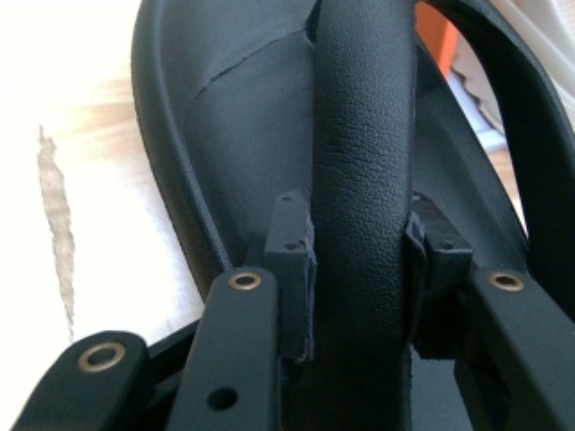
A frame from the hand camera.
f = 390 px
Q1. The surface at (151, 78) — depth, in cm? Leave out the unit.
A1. 10.5

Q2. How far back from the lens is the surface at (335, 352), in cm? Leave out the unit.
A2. 8.5

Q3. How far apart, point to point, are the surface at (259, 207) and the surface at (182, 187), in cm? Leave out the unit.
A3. 2.2

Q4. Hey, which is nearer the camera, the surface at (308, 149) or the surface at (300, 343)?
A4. surface at (300, 343)

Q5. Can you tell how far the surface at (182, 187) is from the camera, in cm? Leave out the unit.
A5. 9.8

